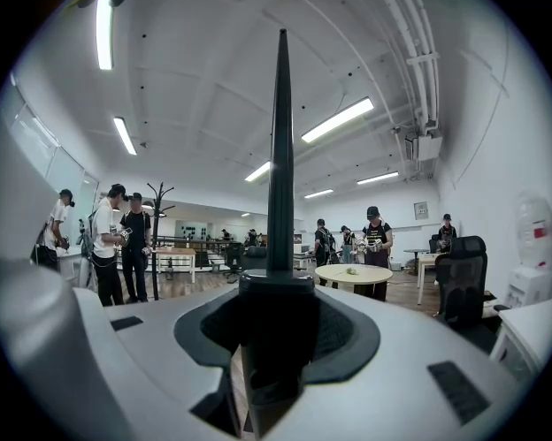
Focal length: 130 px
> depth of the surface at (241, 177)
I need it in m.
4.75 m.
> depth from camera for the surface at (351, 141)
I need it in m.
2.74 m.
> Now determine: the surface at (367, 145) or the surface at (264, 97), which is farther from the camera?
The surface at (367, 145).
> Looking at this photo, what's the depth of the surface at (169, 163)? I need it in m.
3.42 m.
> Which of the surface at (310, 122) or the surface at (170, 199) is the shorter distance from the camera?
The surface at (310, 122).
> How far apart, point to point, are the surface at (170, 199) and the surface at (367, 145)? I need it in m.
5.68 m.
